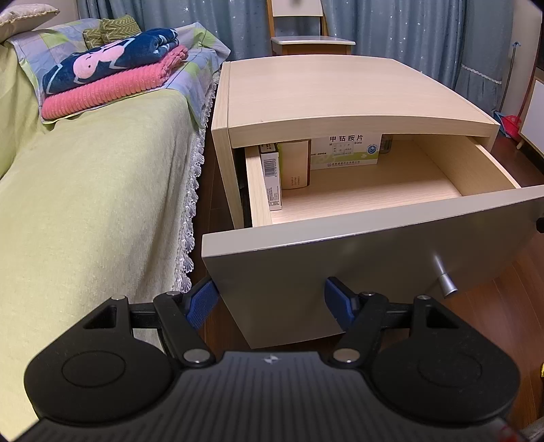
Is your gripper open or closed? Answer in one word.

Open

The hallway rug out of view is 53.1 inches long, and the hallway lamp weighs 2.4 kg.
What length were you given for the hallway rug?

53.1 inches

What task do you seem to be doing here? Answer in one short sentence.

I seem to be opening or closing a drawer beside a bed.

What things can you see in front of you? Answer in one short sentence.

I can see a bed with folded blankets and pillows, a wooden unit with an open grey-fronted drawer holding small boxes, a chair and blue curtains.

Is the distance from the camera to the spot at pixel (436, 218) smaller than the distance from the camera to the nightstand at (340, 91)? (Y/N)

Y

